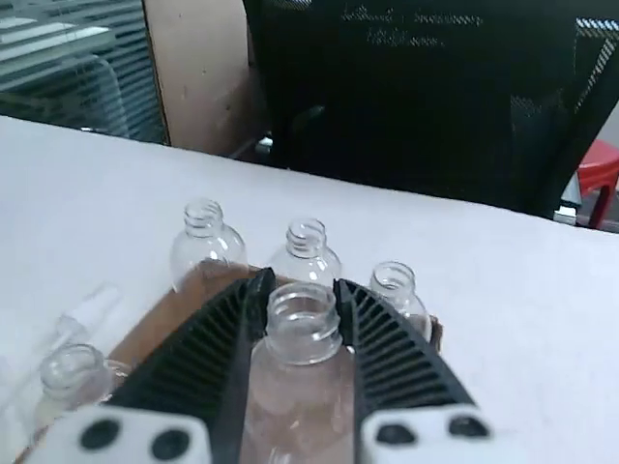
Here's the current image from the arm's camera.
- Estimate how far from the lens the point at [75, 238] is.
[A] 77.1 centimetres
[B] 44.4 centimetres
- B
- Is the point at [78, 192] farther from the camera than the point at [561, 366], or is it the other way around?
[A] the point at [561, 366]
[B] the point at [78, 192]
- B
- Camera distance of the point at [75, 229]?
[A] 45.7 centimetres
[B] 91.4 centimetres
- A
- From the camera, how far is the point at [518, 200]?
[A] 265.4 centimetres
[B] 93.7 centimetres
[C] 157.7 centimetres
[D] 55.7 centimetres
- D
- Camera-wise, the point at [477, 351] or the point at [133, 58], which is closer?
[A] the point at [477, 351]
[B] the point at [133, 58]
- A
